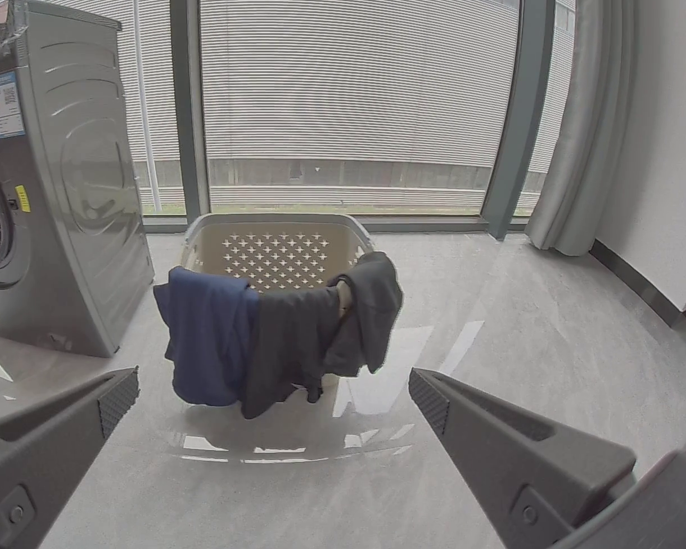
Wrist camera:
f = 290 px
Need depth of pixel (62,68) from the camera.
~11.3 in

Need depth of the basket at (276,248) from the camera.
~27.8 in

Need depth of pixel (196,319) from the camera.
~17.2 in

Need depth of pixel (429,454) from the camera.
~24.2 in

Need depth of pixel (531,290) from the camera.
~45.9 in

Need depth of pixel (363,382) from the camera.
~29.3 in

